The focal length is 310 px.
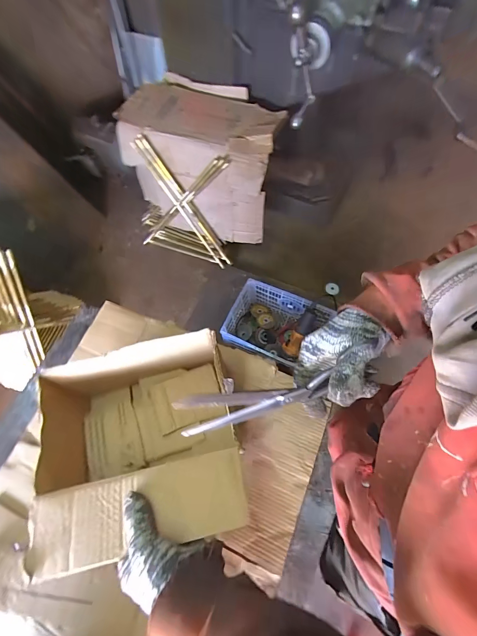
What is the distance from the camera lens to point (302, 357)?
1.243 feet

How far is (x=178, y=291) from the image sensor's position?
1.436 meters

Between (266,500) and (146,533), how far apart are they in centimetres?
24.3

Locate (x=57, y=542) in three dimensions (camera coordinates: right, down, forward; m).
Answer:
(-0.209, 0.260, 0.359)

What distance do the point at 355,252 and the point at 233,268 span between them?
722mm

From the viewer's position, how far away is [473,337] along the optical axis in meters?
0.164

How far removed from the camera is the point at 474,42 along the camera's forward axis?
88.2 cm

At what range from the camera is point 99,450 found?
53.0 cm

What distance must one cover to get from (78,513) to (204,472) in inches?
6.16

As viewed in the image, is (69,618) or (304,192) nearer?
(69,618)

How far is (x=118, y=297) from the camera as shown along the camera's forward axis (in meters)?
1.364

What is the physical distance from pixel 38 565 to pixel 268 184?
4.577 feet

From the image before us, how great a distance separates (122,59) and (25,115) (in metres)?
0.554

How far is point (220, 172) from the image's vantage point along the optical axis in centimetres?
115.5

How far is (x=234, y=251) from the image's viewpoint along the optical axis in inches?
59.59

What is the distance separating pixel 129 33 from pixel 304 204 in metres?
1.124

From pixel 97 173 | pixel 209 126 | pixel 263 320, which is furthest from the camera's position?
pixel 97 173

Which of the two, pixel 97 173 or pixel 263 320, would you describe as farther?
pixel 97 173

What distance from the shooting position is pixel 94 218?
149.0 cm

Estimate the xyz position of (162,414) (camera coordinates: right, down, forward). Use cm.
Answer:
(-13.5, 17.1, 55.0)

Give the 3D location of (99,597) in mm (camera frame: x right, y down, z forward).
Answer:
(-207, 416, 463)

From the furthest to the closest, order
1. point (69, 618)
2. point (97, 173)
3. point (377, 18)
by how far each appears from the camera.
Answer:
point (97, 173), point (377, 18), point (69, 618)

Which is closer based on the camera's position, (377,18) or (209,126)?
(377,18)
